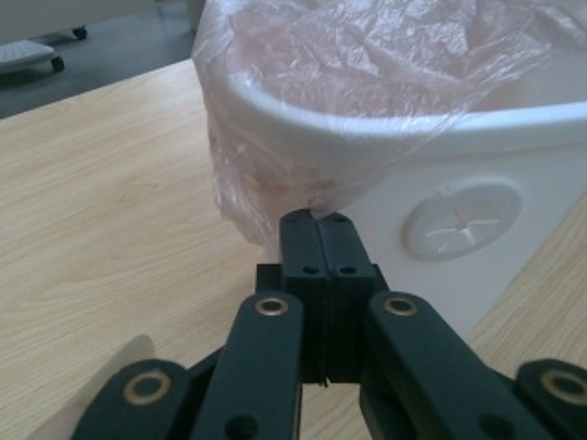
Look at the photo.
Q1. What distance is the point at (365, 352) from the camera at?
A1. 3.1 inches

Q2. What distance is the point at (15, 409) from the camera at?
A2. 7.5 inches

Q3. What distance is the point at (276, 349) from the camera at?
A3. 2.4 inches

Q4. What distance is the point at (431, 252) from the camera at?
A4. 6.0 inches

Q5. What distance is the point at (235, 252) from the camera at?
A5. 10.4 inches

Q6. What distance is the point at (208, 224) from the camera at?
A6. 11.0 inches

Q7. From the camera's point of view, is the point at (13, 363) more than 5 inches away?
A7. Yes

